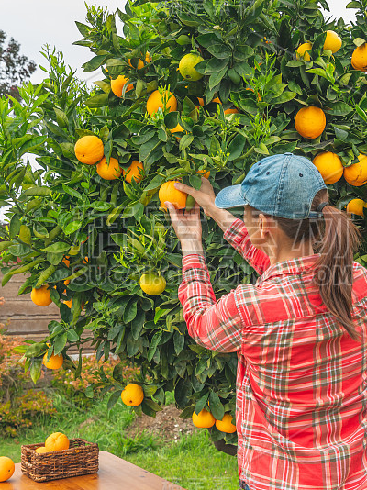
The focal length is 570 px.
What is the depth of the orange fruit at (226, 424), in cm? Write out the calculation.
Endpoints: (214, 424), (235, 424)
Physical size ~ 7.2 cm
Apparent size = 235 - 214 = 21 px
Distance from the camera = focal length * physical size / apparent size = 570 * 7.2 / 21 = 195.4 cm
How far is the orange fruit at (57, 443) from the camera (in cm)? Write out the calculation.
Endpoints: (44, 442), (69, 442)
Physical size ~ 12.8 cm
Apparent size = 69 - 44 = 25 px
Distance from the camera = focal length * physical size / apparent size = 570 * 12.8 / 25 = 291.8 cm
